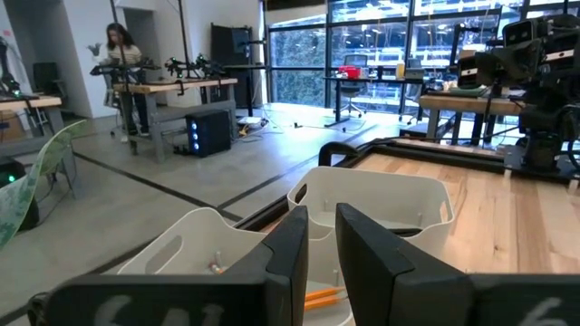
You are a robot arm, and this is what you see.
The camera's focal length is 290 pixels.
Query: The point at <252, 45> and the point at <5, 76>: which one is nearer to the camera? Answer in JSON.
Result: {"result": "point at <5, 76>"}
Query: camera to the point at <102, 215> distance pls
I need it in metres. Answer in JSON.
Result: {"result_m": 2.21}
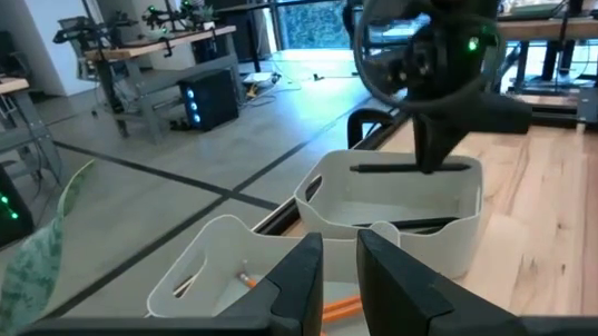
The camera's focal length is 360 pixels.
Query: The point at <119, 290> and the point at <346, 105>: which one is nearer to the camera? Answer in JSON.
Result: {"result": "point at <119, 290>"}
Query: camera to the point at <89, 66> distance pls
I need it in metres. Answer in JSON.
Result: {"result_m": 3.68}
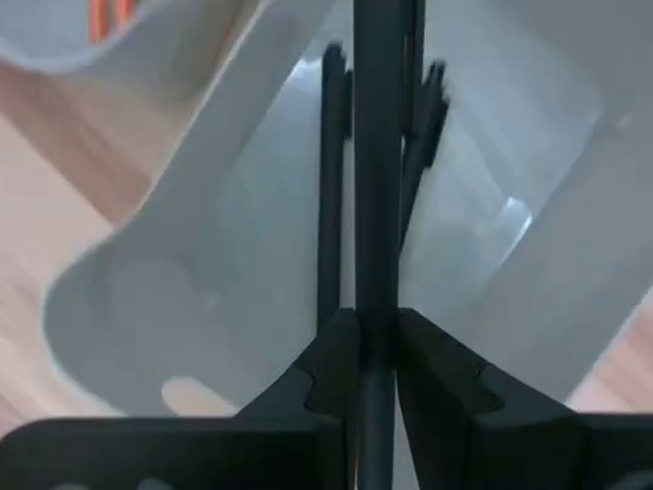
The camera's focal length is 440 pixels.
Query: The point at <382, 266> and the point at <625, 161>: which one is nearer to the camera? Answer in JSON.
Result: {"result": "point at <382, 266>"}
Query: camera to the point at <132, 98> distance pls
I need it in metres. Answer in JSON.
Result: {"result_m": 0.19}
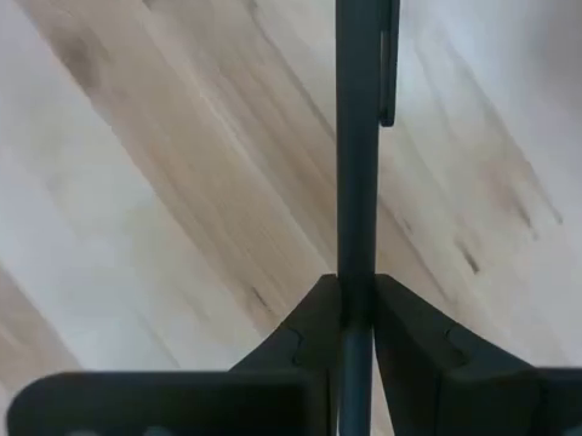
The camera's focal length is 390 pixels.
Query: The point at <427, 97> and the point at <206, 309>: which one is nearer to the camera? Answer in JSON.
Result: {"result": "point at <427, 97>"}
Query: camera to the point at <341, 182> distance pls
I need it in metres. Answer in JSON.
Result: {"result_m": 0.09}
